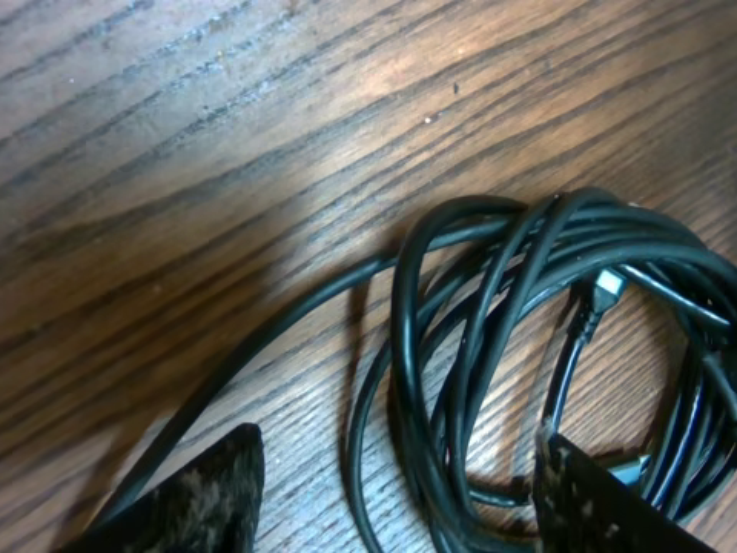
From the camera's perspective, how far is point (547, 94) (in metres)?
0.126

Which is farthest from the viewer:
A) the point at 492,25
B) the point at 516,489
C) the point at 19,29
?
the point at 516,489

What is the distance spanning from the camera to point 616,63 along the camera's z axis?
131 millimetres

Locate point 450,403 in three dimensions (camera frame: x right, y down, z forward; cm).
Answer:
(2.0, 3.0, 11.6)

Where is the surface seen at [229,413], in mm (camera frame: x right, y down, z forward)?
(-31, 30, 113)

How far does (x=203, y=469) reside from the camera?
7.5cm

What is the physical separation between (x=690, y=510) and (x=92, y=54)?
0.664 ft

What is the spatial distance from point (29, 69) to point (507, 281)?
10.4 cm

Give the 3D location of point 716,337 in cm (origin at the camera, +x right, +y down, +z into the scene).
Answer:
(10.2, 1.8, 13.8)

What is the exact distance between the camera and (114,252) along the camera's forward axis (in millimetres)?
100

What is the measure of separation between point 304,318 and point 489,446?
6.6cm

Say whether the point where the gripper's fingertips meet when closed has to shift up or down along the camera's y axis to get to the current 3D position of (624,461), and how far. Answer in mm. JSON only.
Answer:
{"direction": "down", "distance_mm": 26}

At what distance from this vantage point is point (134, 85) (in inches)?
3.81

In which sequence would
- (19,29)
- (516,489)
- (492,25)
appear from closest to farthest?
(19,29) < (492,25) < (516,489)

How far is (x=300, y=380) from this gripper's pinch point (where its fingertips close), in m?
0.033

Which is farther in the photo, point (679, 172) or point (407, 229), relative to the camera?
point (679, 172)

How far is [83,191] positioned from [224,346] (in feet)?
0.132

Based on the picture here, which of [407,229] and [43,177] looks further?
[407,229]

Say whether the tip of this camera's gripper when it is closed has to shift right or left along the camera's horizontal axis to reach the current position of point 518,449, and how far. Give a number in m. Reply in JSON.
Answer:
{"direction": "right", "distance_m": 0.037}

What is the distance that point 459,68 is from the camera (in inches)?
4.60

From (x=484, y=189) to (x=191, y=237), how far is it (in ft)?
0.228

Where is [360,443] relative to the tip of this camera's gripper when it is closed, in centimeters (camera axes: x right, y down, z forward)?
(-0.8, 0.7, 2.7)

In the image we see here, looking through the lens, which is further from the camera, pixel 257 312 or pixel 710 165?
pixel 710 165

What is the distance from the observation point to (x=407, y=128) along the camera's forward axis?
0.115m

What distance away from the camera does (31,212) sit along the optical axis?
9.5 cm

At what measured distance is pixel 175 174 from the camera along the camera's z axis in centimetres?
10.1

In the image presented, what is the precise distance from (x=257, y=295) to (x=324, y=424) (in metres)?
0.036
